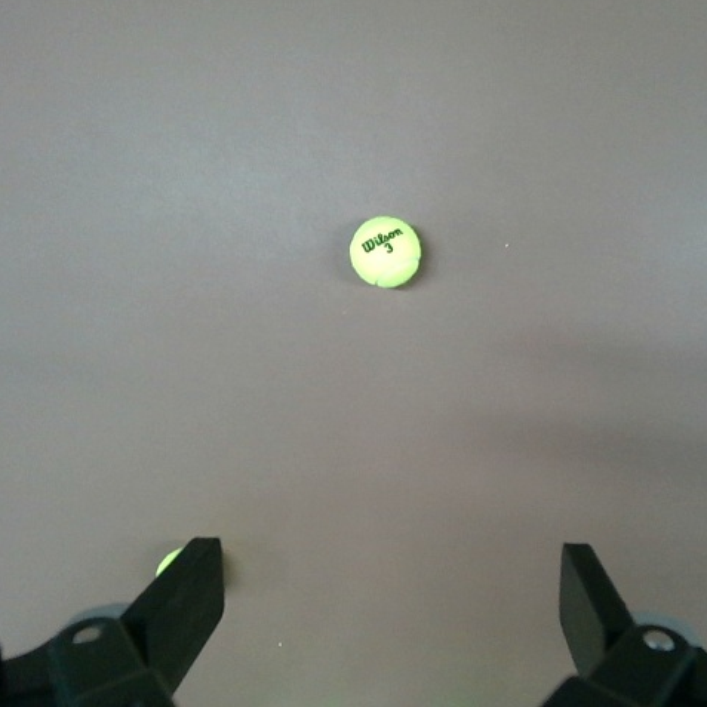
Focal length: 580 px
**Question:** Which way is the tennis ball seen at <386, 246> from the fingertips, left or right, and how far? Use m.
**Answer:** left by 0.030 m

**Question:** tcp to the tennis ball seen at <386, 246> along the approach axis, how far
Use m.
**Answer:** roughly 0.387 m

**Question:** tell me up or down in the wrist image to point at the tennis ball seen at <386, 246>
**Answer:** up

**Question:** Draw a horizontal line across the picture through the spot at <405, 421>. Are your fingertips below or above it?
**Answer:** below

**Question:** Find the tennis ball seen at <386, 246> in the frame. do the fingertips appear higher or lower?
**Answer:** lower

